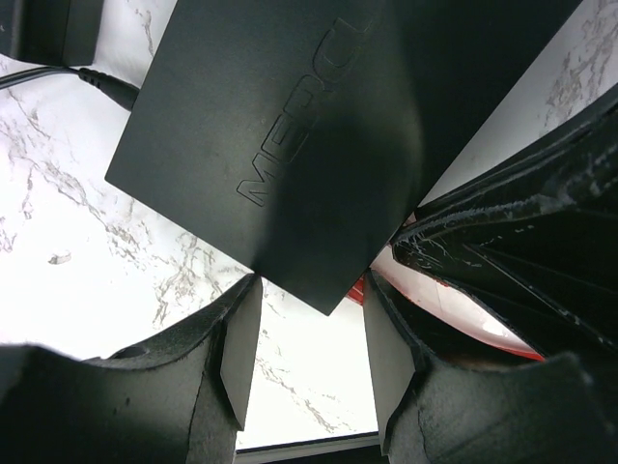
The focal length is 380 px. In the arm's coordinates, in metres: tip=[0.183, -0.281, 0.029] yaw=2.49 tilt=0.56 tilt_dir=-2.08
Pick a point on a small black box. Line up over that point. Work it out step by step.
Small black box: at (50, 33)
Where the gripper would land: (310, 280)
Offset right in the image ~ -0.084 m
Offset up in the image ~ 0.089 m
Image right, in the arm's axes = (cos(yaw), sin(yaw)) = (cos(2.49), sin(2.49)) = (-0.795, 0.606)
Image up, in the arm's axes = (-sin(yaw), cos(yaw)) = (-0.606, -0.795)
Move = offset right * image right + offset up * image up = -0.084 * (-0.795, 0.606) + 0.089 * (-0.606, -0.795) = (0.013, -0.122) m
Goal = tip + move = (0.183, -0.281) + (0.013, -0.122) = (0.196, -0.403) m
Distance to move = sqrt(0.013**2 + (-0.122)**2) = 0.123 m
Lined up to begin with (within 0.02 m)? 0.123 >= 0.02, so no
